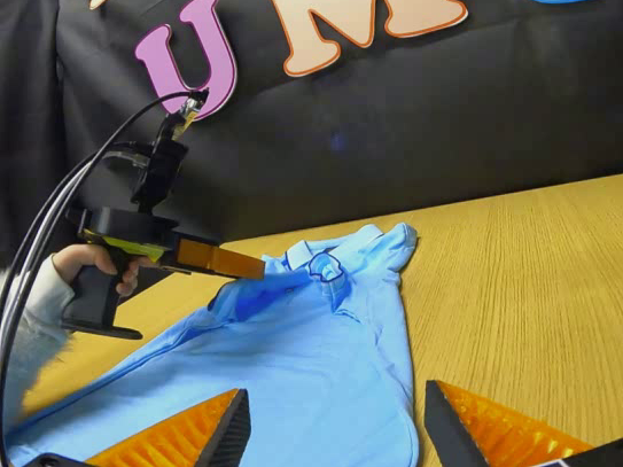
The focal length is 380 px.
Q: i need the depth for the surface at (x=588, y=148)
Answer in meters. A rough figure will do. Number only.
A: 0.47
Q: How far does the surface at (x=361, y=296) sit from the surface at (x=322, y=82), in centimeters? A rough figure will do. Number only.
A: 48
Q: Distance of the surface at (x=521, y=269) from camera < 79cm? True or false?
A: True.
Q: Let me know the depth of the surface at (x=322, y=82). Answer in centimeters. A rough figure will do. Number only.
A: 64
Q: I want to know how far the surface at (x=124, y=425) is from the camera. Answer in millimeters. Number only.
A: 286
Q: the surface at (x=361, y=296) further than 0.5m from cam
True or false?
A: False.
